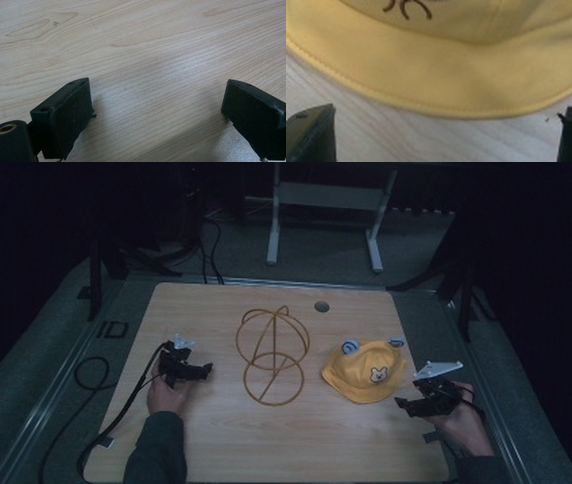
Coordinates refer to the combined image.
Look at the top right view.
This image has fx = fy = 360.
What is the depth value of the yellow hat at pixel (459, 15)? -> I'd say 0.151 metres.
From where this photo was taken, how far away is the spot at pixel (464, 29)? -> Estimated at 0.160 metres.
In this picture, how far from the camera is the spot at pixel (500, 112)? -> About 0.193 metres from the camera.
